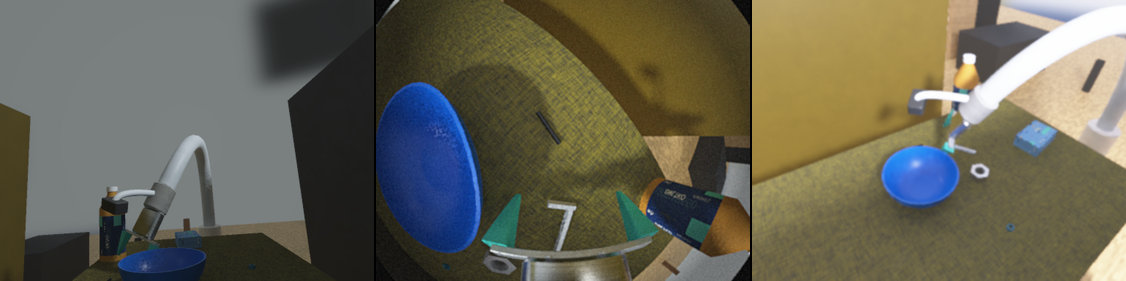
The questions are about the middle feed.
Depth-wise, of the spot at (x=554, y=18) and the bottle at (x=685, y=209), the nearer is the bottle at (x=685, y=209).
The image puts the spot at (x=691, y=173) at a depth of 104.6 cm.
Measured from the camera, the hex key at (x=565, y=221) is 13.4 cm away.
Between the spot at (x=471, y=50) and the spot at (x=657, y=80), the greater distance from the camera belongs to the spot at (x=657, y=80).
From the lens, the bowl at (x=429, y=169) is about 10.3 cm away.
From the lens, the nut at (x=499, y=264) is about 11.4 cm away.
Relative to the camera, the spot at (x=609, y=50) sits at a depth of 44.5 cm.
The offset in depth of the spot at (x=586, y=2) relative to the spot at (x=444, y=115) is 20.9 cm.
